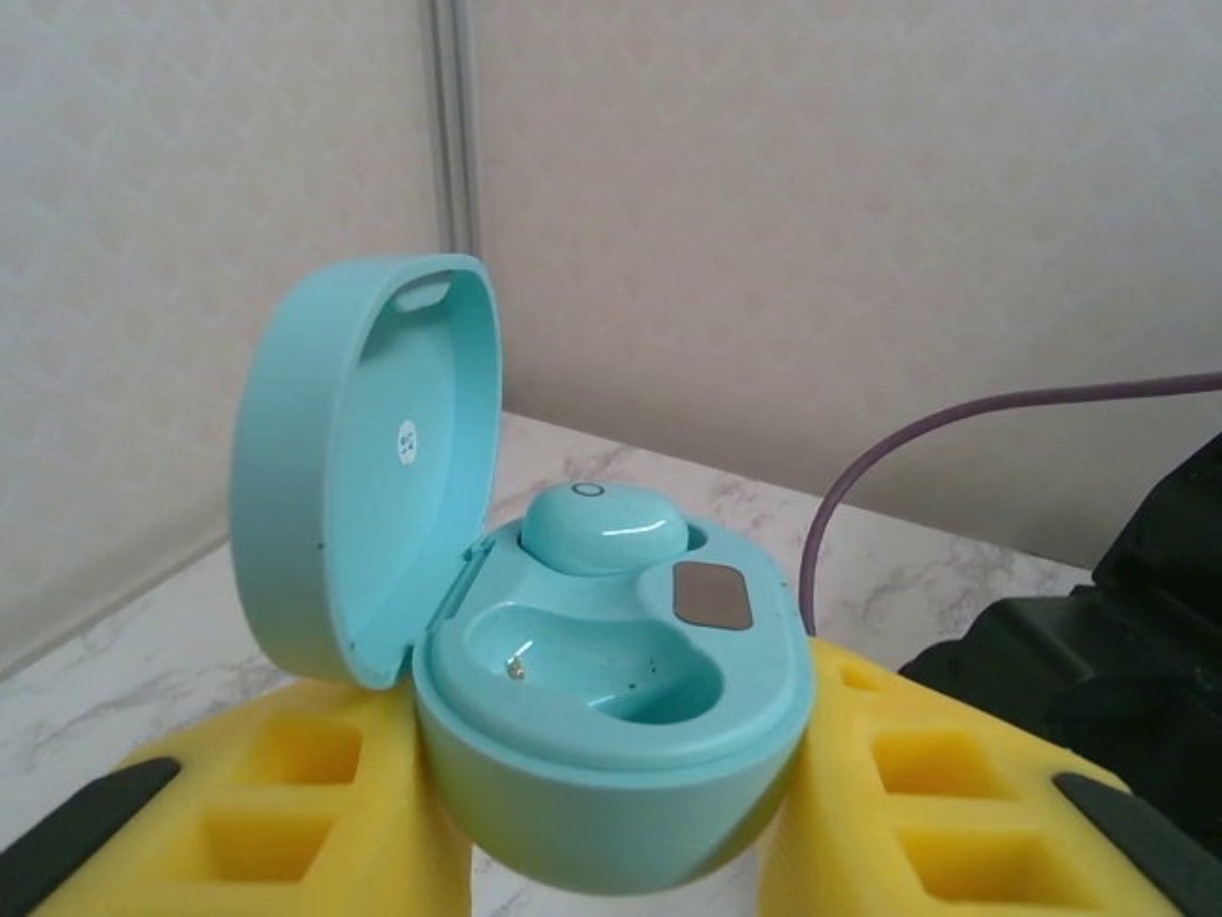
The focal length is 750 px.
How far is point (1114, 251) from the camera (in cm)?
59.4
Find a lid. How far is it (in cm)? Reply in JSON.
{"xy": [367, 430], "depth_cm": 7.6}
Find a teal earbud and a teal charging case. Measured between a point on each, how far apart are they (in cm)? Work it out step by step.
Teal earbud: at (583, 530), depth: about 8.8 cm
Teal charging case: at (604, 654), depth: about 7.6 cm
Offset in the image plane: about 1.2 cm
Depth offset = 8.8 - 7.6 = 1.2 cm
Distance = sqrt(offset in the image plane^2 + depth offset^2) = sqrt(1.2^2 + 1.2^2) = 1.7 cm
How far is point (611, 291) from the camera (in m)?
0.826
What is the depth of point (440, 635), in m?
0.070
